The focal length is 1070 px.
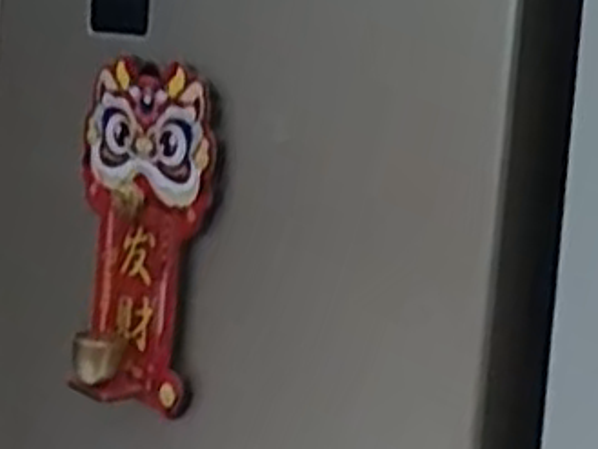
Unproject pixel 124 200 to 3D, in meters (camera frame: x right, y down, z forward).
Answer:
(-0.086, -0.012, 0.529)

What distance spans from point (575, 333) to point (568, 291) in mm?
34

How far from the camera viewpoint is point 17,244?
695 mm

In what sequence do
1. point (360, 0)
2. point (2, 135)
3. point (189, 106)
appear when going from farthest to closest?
point (360, 0), point (2, 135), point (189, 106)

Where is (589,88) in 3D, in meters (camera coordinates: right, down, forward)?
(0.231, -0.108, 0.852)

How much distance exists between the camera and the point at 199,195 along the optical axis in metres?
0.514

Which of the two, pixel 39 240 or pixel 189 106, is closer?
pixel 189 106

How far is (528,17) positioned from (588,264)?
497 millimetres

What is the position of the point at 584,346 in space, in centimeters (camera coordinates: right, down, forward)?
(22.8, 9.7, 87.3)

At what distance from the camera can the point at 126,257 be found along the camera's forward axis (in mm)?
546

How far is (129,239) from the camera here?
1.776 feet

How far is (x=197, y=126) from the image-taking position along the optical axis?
1.681ft

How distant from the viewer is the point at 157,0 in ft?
1.793

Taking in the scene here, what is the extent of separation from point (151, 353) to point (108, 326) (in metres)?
0.035

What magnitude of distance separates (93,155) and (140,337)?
99 mm

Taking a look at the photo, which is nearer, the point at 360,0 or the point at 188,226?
the point at 188,226

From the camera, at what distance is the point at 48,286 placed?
2.392ft

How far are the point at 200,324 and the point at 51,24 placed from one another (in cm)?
26.4

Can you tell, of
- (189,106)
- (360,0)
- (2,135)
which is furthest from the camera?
(360,0)

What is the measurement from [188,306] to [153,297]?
0.022m

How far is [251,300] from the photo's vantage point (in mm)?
562

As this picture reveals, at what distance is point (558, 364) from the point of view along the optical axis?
868mm
